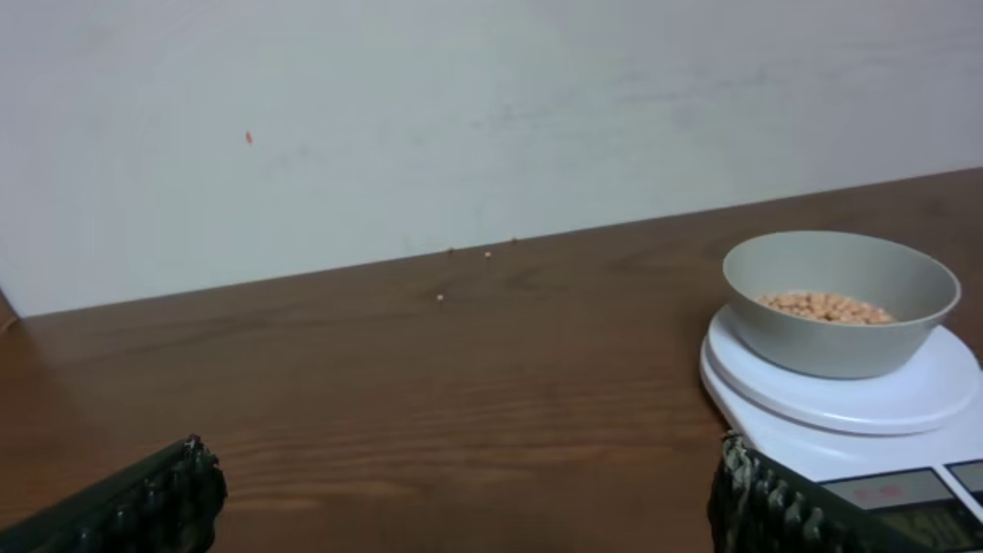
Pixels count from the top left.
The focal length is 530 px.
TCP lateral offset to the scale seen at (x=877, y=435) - 22 cm right.
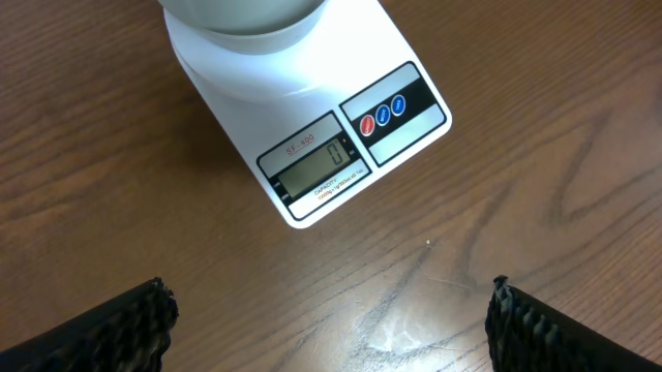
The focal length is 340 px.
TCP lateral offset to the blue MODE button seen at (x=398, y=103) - 5 cm right.
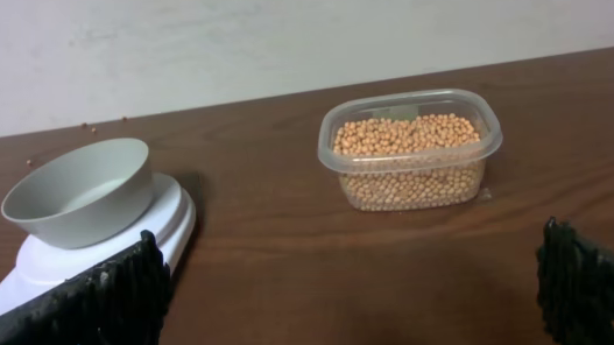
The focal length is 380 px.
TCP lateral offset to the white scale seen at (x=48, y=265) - 25 cm left.
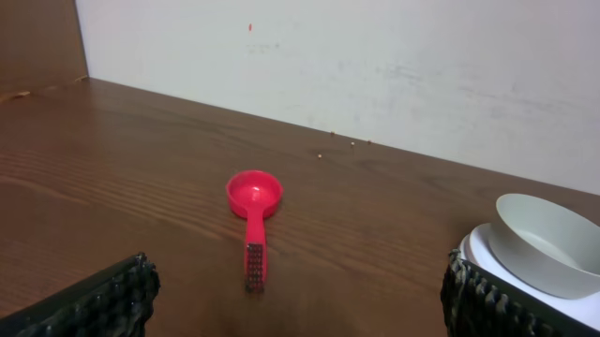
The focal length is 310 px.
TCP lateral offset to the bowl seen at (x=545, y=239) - 28 cm right.
